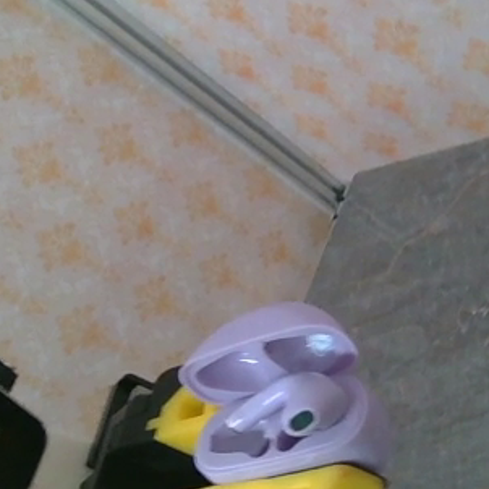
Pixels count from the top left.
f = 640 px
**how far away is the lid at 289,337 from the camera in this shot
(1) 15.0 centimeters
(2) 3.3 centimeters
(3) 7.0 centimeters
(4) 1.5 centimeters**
(1)

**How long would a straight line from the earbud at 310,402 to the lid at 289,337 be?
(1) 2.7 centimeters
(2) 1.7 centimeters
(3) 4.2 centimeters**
(2)

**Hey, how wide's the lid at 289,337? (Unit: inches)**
0.7 inches.

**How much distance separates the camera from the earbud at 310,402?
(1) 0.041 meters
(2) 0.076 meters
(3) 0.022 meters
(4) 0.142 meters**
(4)

